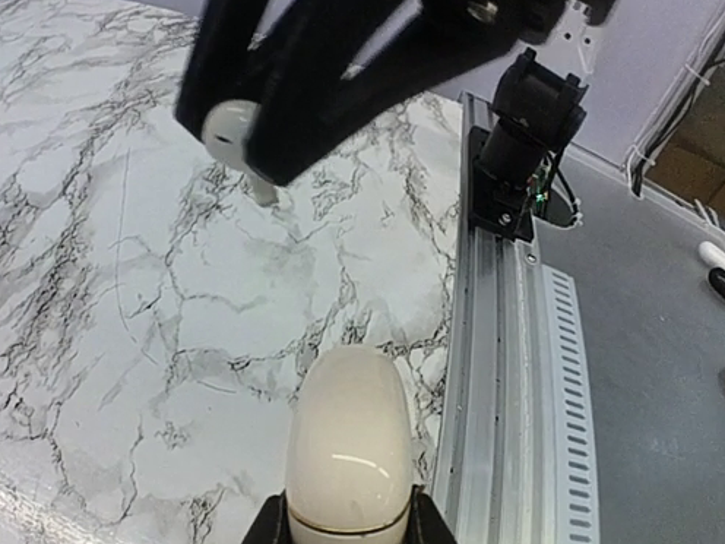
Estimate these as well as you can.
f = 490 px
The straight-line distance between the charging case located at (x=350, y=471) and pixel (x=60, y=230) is 31.3 cm.
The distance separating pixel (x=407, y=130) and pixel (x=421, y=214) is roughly 14.4 cm.
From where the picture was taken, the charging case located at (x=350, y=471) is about 7.8 cm away.
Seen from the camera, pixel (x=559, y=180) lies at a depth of 57.9 cm.
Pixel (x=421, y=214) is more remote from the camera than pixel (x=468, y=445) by 14.2 cm.
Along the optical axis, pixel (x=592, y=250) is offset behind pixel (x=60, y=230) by 19.8 cm.
